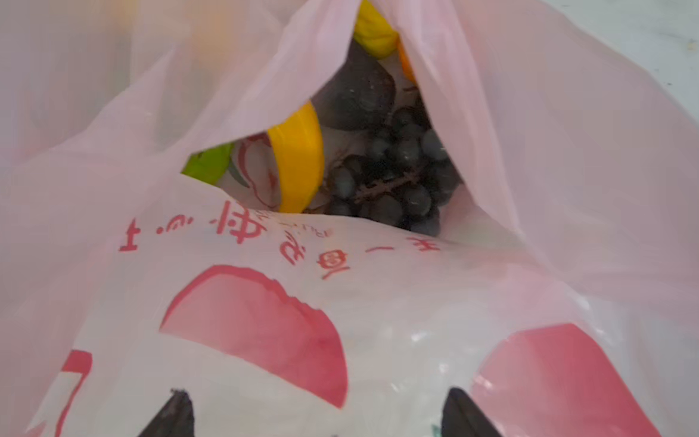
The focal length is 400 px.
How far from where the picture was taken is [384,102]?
0.789ft

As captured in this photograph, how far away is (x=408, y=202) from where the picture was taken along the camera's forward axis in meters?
0.23

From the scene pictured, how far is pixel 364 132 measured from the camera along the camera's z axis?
25.3 centimetres

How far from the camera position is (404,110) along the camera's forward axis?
251 millimetres

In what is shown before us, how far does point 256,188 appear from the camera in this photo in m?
0.25

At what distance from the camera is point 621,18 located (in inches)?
13.70

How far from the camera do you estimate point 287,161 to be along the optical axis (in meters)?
0.21

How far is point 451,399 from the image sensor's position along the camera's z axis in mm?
91

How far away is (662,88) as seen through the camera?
347mm
